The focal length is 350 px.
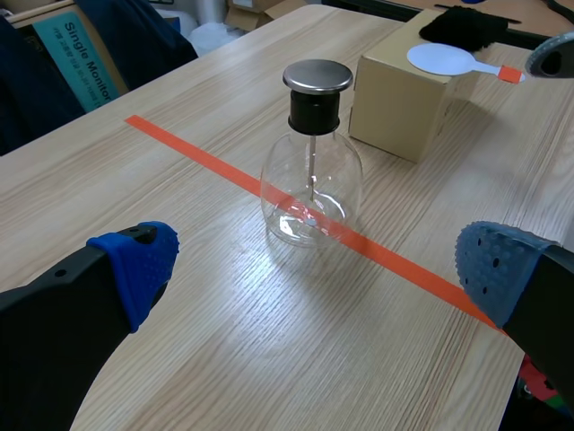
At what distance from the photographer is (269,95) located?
20.39 inches

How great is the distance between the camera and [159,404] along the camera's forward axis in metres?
0.25

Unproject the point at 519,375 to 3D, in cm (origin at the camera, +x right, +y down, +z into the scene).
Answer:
(19.1, 12.7, 28.9)

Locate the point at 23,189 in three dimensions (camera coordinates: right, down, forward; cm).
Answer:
(-31.2, -4.0, 40.9)

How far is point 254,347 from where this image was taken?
10.93 inches

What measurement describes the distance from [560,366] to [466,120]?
0.46 metres

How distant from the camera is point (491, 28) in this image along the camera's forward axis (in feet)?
1.28

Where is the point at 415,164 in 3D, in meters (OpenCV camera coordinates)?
(0.147, -0.068, 0.413)

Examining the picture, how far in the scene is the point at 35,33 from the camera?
484 millimetres

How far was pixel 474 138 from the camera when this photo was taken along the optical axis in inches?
17.44

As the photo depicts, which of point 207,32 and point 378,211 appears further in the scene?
point 207,32

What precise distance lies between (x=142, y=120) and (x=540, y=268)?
514mm

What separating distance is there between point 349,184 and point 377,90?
14.9 cm

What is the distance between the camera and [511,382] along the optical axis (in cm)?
25.4

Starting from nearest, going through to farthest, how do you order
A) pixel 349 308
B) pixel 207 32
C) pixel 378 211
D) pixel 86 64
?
pixel 349 308 → pixel 378 211 → pixel 86 64 → pixel 207 32

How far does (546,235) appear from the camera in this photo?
1.112 feet

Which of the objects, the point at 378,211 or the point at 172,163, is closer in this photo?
the point at 378,211

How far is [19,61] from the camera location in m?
0.47

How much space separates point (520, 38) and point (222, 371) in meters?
0.74

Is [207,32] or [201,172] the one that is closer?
[201,172]

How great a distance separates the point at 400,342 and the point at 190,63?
546mm

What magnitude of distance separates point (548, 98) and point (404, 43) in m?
0.26

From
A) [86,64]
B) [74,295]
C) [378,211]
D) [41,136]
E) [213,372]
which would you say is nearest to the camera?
[74,295]
